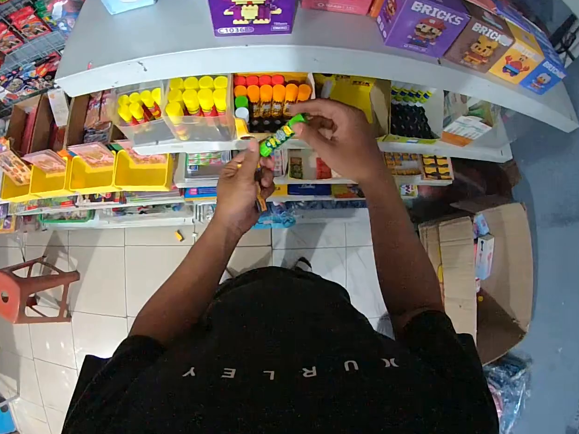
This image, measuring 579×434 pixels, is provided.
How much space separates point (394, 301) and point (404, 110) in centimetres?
38.1

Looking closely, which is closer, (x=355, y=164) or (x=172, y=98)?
(x=355, y=164)

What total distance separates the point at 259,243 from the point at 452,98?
1174 millimetres

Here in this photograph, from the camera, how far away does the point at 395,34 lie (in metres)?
0.247

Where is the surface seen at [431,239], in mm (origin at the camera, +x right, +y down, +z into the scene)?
(517, 75, 942)

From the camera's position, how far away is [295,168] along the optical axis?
79.5cm

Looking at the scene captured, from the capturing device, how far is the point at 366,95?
53.0cm

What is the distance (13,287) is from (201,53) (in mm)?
1441

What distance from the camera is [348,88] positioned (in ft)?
1.734

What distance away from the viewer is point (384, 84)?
0.470 m

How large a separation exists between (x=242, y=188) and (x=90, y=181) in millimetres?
627

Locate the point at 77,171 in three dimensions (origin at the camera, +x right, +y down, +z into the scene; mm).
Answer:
(-637, -146, 692)

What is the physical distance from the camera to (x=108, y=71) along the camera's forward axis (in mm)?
239

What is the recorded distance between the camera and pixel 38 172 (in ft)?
2.293

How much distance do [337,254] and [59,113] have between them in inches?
56.54

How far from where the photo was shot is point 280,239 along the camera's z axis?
1.483m

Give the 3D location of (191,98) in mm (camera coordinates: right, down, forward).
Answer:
(-145, -185, 397)

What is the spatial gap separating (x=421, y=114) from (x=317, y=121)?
318 millimetres

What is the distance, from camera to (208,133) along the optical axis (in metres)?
0.469
